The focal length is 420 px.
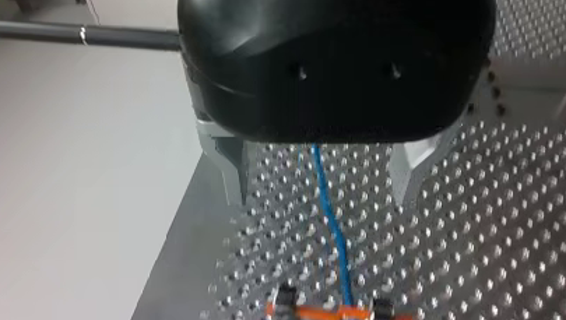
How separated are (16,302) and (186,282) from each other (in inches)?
39.81

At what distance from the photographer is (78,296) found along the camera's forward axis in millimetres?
1083

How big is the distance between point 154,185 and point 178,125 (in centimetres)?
26.8

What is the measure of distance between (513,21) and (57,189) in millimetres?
1280

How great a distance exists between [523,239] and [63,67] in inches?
72.53

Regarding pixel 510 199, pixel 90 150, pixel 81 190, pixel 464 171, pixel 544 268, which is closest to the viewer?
pixel 544 268

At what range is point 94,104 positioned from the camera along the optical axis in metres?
1.591

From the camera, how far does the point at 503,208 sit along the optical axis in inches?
13.42

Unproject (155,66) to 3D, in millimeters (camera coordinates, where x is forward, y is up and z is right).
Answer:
(1736, 377, -513)

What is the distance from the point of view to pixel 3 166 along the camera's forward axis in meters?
1.381

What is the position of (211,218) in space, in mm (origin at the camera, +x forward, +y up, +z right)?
(345, -48, -58)

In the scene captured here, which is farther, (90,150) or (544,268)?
(90,150)

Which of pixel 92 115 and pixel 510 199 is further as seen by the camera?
pixel 92 115

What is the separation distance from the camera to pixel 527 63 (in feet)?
1.632

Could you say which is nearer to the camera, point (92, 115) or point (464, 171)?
point (464, 171)

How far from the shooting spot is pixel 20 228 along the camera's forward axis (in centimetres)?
122.0

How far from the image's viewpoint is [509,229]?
12.83 inches

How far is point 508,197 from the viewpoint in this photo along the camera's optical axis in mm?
349

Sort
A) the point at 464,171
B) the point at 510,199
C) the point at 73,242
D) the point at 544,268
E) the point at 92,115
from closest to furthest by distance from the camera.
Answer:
1. the point at 544,268
2. the point at 510,199
3. the point at 464,171
4. the point at 73,242
5. the point at 92,115

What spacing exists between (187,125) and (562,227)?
1311 mm

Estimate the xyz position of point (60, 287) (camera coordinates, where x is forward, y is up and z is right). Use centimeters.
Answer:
(110.1, -32.9, -57.4)

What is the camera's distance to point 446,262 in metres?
0.307

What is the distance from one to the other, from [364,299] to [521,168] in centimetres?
19.7
